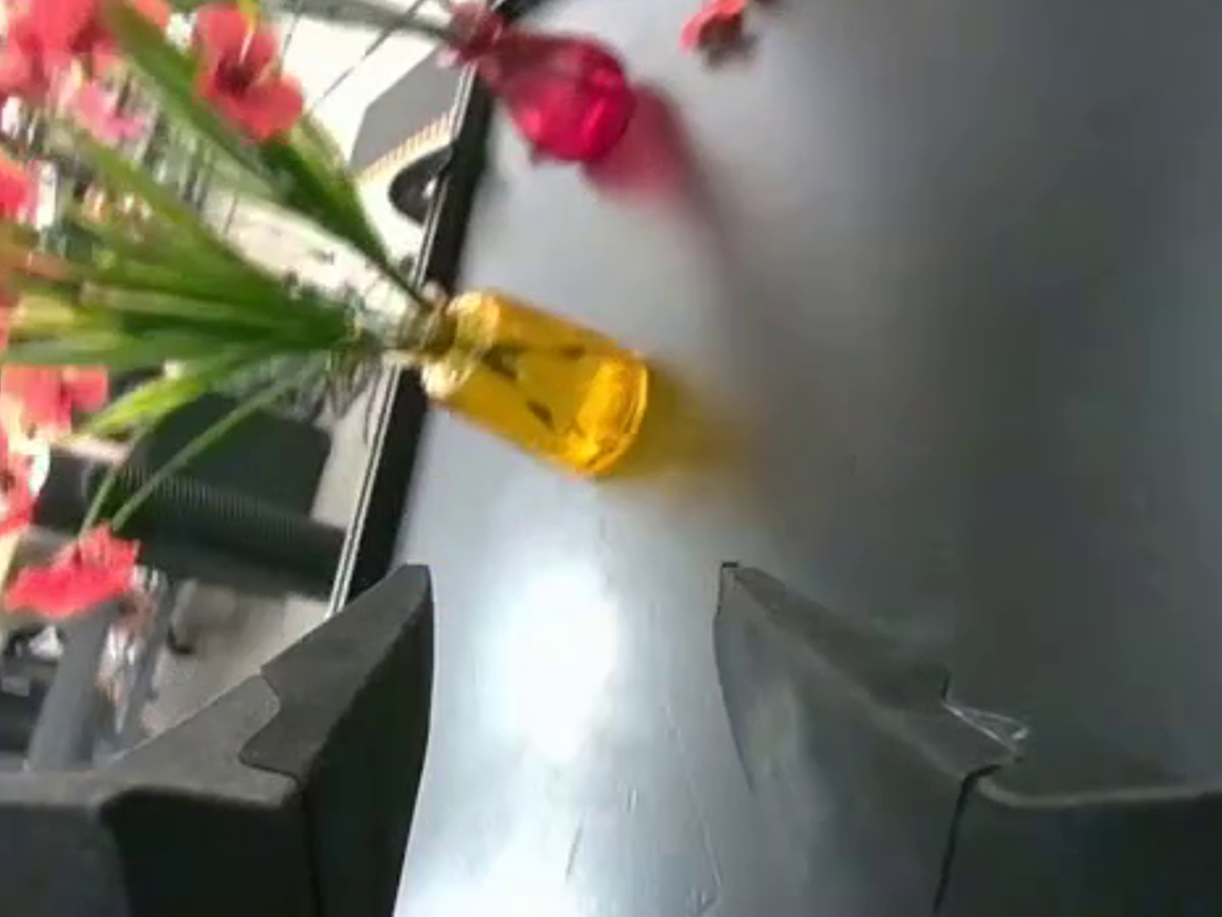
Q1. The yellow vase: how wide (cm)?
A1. 5.6

